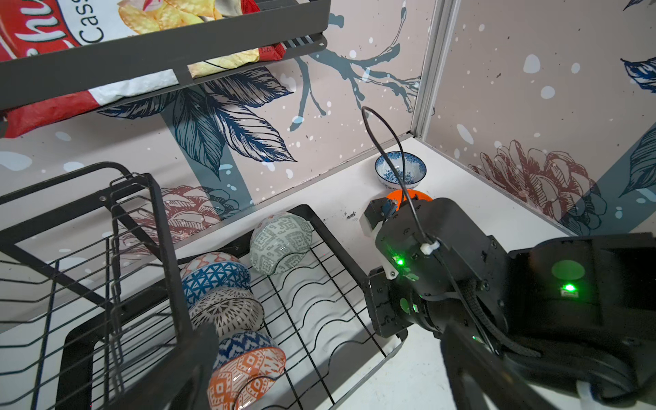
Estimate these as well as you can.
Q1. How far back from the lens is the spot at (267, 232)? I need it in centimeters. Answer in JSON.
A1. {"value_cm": 40.9}

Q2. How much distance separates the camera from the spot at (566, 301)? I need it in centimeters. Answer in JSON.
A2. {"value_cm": 13.7}

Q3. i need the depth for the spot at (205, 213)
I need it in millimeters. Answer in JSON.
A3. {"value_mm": 549}

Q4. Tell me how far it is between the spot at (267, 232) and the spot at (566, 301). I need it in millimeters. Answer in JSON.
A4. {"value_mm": 368}

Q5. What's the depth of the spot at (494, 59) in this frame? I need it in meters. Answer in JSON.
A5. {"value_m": 0.517}

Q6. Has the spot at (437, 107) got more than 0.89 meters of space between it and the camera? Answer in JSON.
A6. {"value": false}

